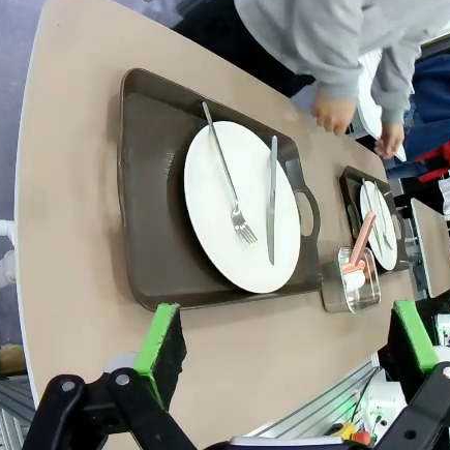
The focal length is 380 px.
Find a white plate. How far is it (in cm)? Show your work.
Position in the image: (387, 256)
Edges: (366, 181), (390, 269)
Apparent size = √((390 − 366)² + (269 − 181)²) = 91 px
True size ≈ 25.7 cm
Distance from the camera = focal length × true size / apparent size = 380 × 25.7 / 91 = 107.3 cm
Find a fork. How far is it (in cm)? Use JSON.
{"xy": [242, 228], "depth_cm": 52.0}
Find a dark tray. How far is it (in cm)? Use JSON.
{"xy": [169, 266], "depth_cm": 41.1}
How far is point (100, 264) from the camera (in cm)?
34.2
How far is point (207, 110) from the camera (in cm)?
49.7
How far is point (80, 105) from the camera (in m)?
0.363
